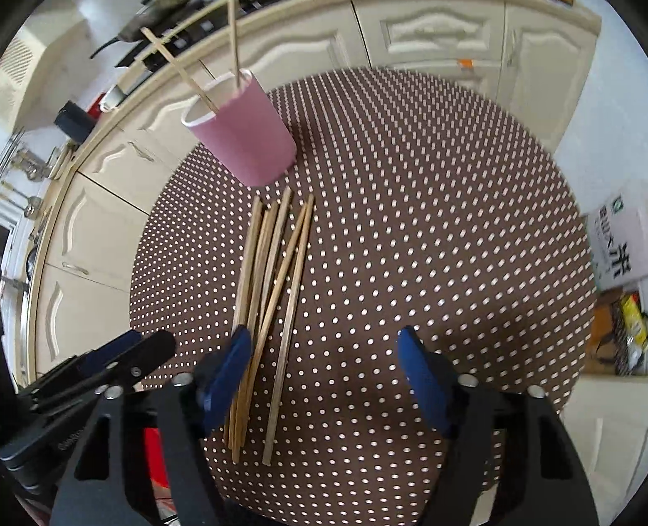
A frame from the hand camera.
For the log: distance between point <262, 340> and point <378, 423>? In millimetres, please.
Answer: 114 millimetres.
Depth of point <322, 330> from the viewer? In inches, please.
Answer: 8 inches.
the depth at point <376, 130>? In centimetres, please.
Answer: 24 centimetres.
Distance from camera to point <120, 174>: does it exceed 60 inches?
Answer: No.
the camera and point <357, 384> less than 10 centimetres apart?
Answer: No.
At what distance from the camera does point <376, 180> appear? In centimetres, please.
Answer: 22 centimetres.
